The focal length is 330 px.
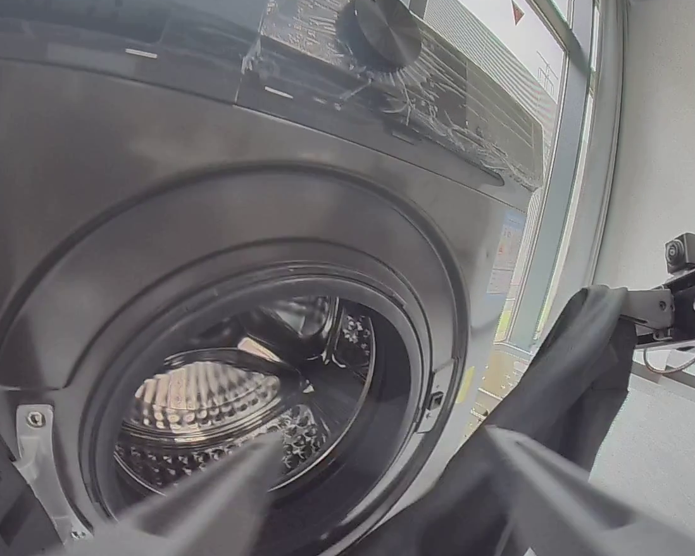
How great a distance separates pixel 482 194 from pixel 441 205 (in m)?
0.064

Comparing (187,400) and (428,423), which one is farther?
(187,400)

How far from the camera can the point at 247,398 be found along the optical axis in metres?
0.576

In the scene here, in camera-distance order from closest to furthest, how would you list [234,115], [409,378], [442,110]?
[234,115] < [442,110] < [409,378]

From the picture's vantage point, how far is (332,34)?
171 mm

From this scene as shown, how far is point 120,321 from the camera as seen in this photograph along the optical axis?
0.550ft

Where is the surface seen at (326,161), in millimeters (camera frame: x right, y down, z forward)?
(-14, -75, 204)

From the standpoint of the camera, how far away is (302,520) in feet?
1.081

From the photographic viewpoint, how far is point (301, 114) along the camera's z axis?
18.3 centimetres

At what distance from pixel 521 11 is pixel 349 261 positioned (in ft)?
6.087

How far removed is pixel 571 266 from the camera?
5.921 ft

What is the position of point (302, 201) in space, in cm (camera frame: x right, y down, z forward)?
(-3.0, -5.0, 21.2)

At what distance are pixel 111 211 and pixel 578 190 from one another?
89.60 inches

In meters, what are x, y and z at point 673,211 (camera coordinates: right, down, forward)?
(2.070, -0.408, 1.473)

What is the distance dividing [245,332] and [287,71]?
0.444 meters

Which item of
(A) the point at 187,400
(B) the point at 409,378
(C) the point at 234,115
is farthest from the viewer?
(A) the point at 187,400

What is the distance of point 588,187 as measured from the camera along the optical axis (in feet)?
5.583

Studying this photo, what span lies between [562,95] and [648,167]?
779mm

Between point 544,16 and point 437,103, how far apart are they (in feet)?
6.460

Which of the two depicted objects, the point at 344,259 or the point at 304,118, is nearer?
the point at 304,118

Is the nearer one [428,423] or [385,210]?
[385,210]

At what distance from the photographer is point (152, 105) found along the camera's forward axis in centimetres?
13.9

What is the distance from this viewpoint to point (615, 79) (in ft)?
5.110
